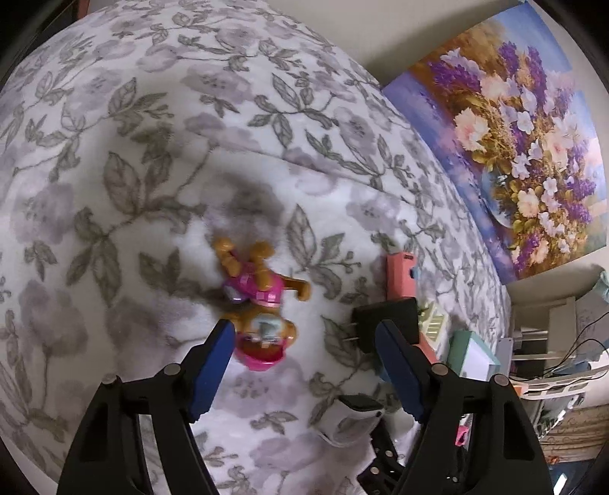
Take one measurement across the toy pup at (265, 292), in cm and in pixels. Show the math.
Actual size ~ 7.7 cm
Opposite edges: (258, 241), (275, 363)
Apparent size = sqrt((275 - 258)**2 + (363 - 241)**2) = 123 px
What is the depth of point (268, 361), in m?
0.129
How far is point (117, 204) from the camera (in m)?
0.116
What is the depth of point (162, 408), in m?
0.050
